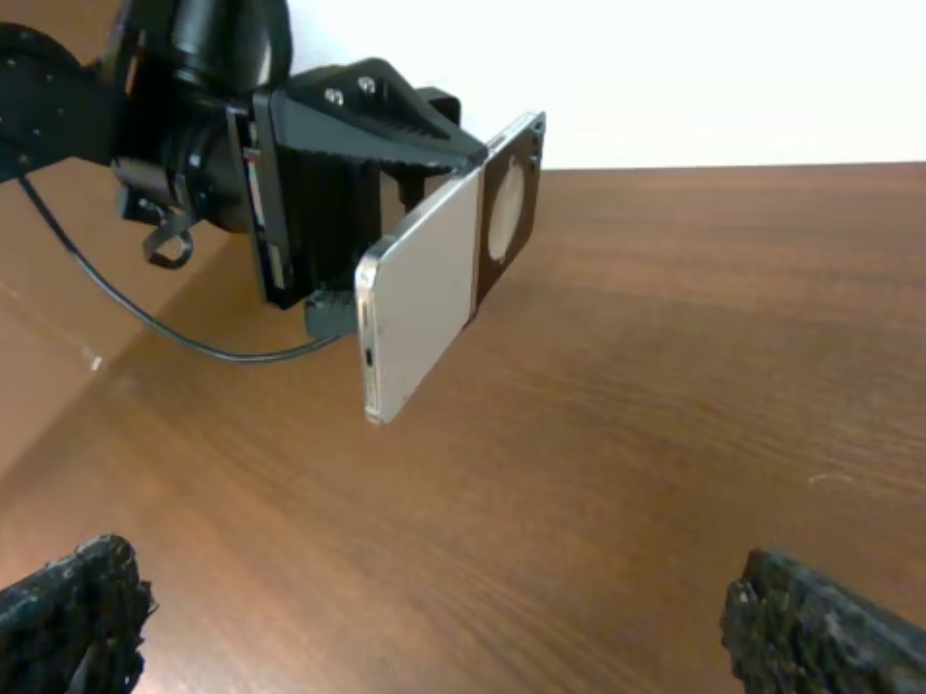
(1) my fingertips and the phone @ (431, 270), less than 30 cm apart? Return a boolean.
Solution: True
